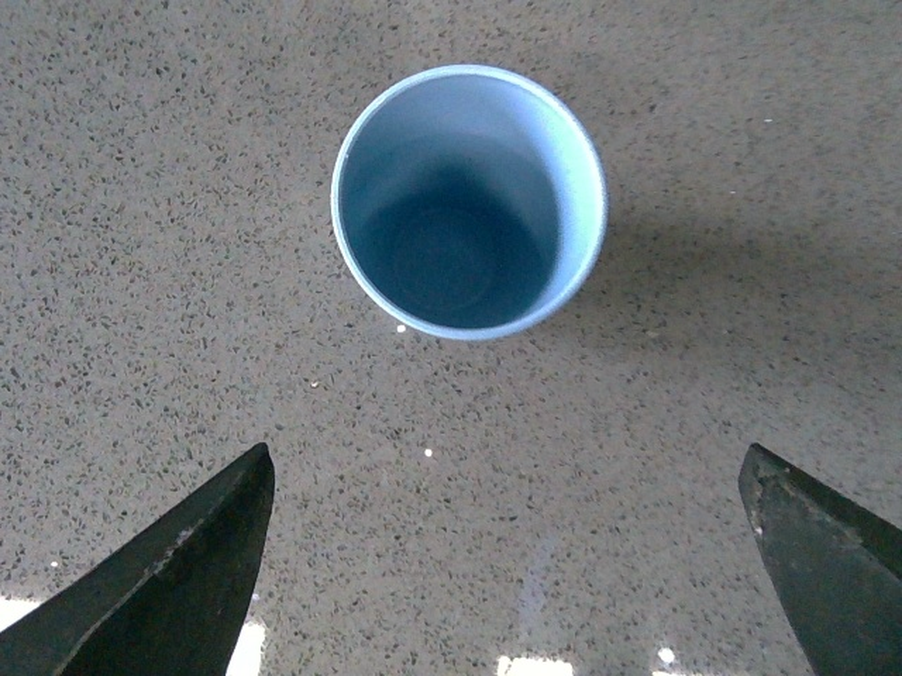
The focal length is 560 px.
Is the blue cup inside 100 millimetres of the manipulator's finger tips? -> no
